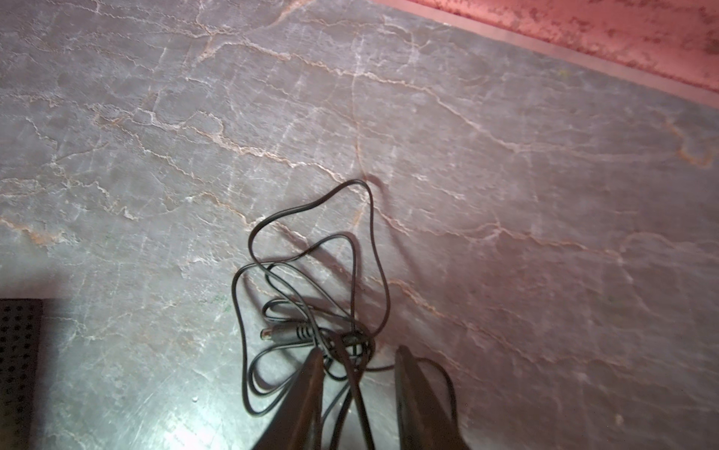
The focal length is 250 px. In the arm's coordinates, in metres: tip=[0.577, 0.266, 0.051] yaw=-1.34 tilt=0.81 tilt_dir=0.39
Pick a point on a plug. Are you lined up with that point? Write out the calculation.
Plug: at (282, 334)
Where the gripper would land if lowered straight down: (362, 350)
Error right in the picture: about -0.042 m
Error up in the picture: about 0.006 m
Picture right, in the arm's axes = (cos(yaw), sin(yaw)) = (cos(-1.34), sin(-1.34)) = (0.229, -0.973)
Picture up, in the arm's axes = (-sin(yaw), cos(yaw)) = (0.973, 0.229)
Move = error right * picture right + error up * picture up = -0.042 * (0.229, -0.973) + 0.006 * (0.973, 0.229) = (-0.004, 0.042) m
Goal = tip + move = (0.577, 0.266) + (-0.004, 0.042) = (0.573, 0.308) m
Distance to move = sqrt((-0.004)^2 + 0.042^2) = 0.042 m
Lined up (within 0.02 m)? 0.042 >= 0.02, so no
